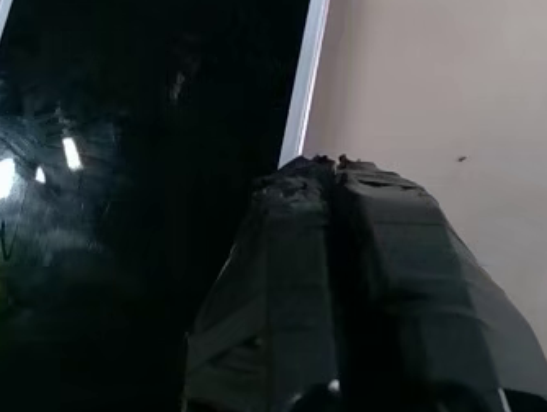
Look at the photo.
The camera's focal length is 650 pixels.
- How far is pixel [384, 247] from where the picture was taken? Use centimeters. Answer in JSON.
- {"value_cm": 6.8}
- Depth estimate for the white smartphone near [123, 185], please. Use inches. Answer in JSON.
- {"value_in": 4.1}
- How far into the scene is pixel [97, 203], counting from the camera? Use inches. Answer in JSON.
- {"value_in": 4.1}
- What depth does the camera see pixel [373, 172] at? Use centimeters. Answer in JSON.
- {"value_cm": 9.4}
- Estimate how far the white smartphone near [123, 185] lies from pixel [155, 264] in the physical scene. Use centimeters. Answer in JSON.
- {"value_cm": 1.4}
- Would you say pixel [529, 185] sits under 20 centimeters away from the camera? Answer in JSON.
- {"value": true}
